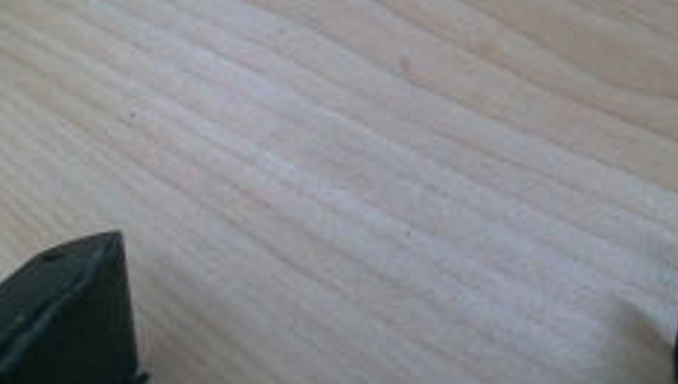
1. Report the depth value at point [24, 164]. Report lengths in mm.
It's about 118mm away.
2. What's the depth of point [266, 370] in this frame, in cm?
Close to 9.8cm.
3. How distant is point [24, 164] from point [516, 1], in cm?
About 10.5cm.
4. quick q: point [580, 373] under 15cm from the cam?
Yes.
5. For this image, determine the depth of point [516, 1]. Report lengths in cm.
Estimated at 13.7cm.
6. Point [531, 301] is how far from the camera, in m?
Somewhere near 0.103m.
